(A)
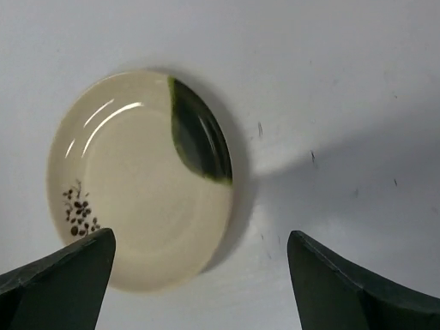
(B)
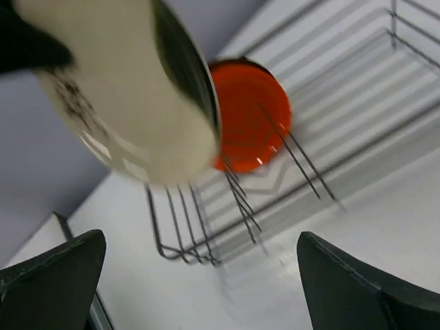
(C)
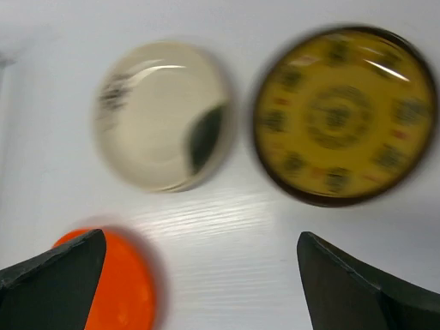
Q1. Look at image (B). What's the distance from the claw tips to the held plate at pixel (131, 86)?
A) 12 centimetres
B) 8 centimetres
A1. A

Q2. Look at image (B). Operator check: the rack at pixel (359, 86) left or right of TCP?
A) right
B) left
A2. A

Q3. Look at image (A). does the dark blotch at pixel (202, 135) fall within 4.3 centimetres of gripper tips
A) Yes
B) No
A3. B

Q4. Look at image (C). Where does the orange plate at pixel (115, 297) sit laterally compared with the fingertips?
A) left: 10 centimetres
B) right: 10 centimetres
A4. A

